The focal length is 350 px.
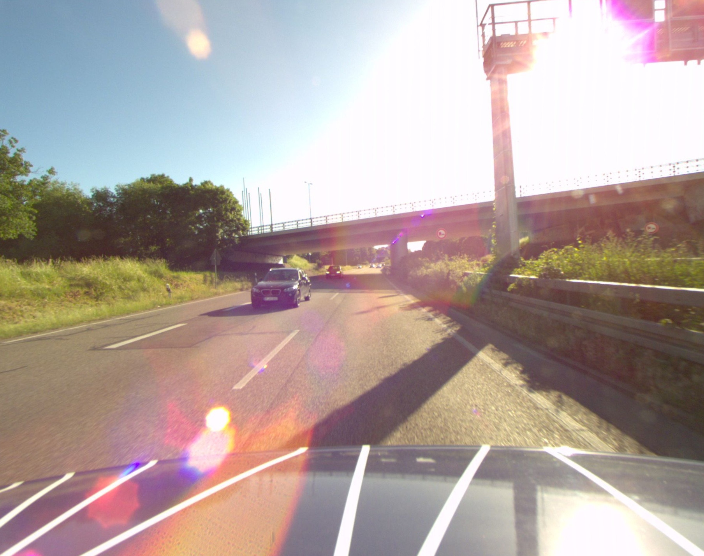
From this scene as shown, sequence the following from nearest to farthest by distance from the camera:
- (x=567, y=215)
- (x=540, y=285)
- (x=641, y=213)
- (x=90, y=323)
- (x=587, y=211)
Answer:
(x=540, y=285) → (x=90, y=323) → (x=641, y=213) → (x=587, y=211) → (x=567, y=215)

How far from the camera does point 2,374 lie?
21.0ft

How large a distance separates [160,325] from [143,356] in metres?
4.41

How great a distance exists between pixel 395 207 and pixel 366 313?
29464 mm

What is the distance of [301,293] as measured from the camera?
1420 cm

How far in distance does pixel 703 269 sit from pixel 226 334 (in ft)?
30.5

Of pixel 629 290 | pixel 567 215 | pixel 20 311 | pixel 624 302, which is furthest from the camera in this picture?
pixel 567 215

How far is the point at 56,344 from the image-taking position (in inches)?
353

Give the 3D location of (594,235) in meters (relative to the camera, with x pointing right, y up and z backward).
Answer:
(28.71, 5.00, -40.71)

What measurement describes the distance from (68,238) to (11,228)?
77.7 ft

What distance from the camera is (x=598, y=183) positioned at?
3009 cm

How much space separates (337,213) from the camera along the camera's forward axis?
142ft

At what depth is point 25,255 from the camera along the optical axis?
34345 millimetres

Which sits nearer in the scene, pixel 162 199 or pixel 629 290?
pixel 629 290

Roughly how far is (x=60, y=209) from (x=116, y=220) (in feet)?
17.5

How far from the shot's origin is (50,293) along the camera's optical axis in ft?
53.9

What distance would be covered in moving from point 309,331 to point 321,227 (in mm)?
36154

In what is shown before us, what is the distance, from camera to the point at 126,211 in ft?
141

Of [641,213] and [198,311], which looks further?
[641,213]

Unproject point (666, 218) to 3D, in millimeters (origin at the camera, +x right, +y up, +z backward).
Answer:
(29020, 5497, -31327)

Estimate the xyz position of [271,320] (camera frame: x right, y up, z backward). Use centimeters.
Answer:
(-250, -131, -1131)

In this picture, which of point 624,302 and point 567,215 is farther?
point 567,215

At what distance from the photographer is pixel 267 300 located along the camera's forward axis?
12894 millimetres
